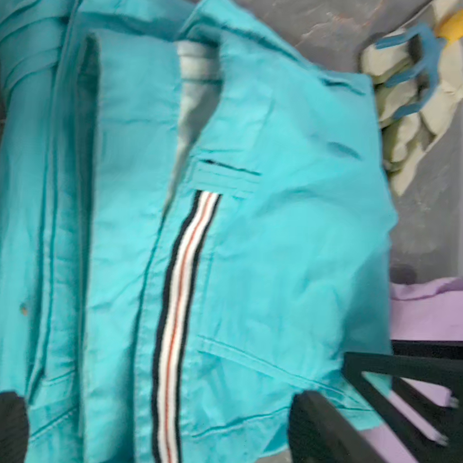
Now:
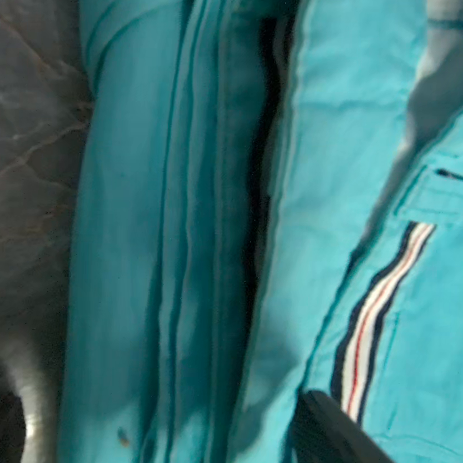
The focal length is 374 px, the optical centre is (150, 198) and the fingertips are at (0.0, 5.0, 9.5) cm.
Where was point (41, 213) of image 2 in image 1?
out of view
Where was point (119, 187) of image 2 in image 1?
[18, 166]
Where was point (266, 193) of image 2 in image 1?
[92, 165]
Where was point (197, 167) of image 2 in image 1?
[63, 154]
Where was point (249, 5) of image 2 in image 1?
[87, 70]
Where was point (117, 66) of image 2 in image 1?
[16, 100]
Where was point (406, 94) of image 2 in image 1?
[177, 117]
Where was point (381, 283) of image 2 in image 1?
[189, 229]
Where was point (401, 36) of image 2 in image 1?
[162, 88]
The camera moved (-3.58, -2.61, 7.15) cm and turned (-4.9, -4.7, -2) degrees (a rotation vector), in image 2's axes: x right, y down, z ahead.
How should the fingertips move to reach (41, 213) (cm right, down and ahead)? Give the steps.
Same point in image 1: out of view, so can't triangulate
Depth by eye ≈ 9.4 cm
Right of the camera = (x - centre x) · depth / focal length = (41 - 150) · 9.4 / 374 = -2.7 cm
Down from the camera = (y - centre y) · depth / focal length = (213 - 198) · 9.4 / 374 = 0.4 cm
Offset = (right, down, depth) - fingertips = (-2.7, 0.4, 9.4) - (0.0, 5.0, 9.5) = (-2.7, -4.6, -0.1) cm
Is that point where the fingertips would close? no
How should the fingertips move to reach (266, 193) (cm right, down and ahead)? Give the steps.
Same point in image 1: (92, 165)
Lens distortion: small
With the camera's turn undone = (92, 165) rotated by (4.9, 4.7, 2) degrees = (124, 131)
Parallax in x = 124 - 266 = -142 px
Pixels from centre = 124 - 150 = -26 px
Depth = (focal length · move right - pixels from centre · move ahead) / parallax = (374 · (-3.58) - (-26) · 7.15) / (-142) = (-1338.92 - (-185.9)) / (-142) = -1153.02 / (-142) = 8.1 cm
Right of the camera = (x - centre x) · depth / focal length = (266 - 150) · 8.1 / 374 = 2.5 cm
Down from the camera = (y - centre y) · depth / focal length = (193 - 198) · 8.1 / 374 = -0.1 cm
Offset = (right, down, depth) - fingertips = (2.5, -0.1, 8.1) - (0.0, 5.0, 9.5) = (2.5, -5.1, -1.4) cm
Is that point where the fingertips would close? no
